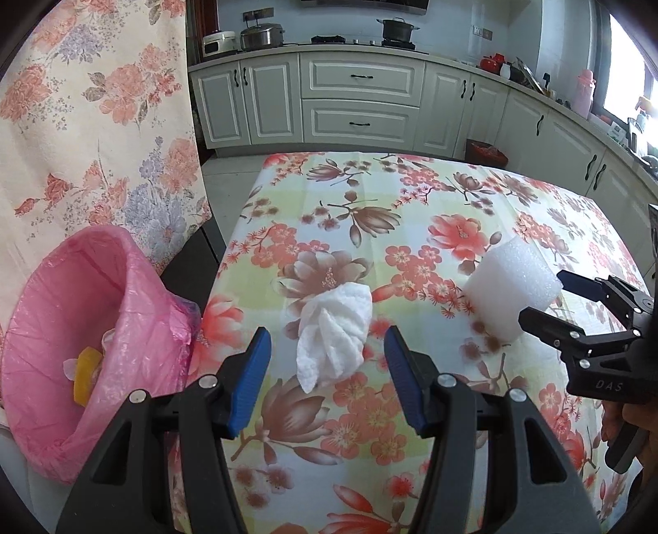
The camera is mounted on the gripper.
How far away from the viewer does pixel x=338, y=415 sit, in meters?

0.15 m.

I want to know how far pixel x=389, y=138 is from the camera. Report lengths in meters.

1.46 m.

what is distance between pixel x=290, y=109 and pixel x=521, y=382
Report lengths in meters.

1.71 m.

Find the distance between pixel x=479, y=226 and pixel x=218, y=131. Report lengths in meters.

1.84 m.

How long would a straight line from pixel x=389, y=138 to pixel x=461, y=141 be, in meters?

0.50 m.

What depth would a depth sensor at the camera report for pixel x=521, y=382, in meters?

0.15 m.

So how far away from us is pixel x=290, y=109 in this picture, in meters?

1.38 m.

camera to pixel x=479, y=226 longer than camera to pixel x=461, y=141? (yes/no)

No.

